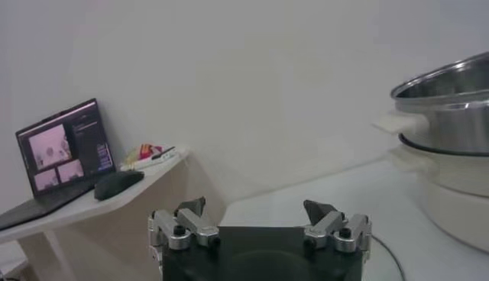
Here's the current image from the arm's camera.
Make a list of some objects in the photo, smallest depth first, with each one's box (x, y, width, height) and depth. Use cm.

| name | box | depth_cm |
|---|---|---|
| white steamer pot | [387, 144, 102, 53] | 29.5 |
| white steamer pot | [419, 177, 70, 75] | 32.4 |
| black computer mouse | [94, 171, 50, 29] | 51.3 |
| white power strip | [121, 150, 57, 21] | 73.4 |
| black laptop | [0, 99, 115, 132] | 85.0 |

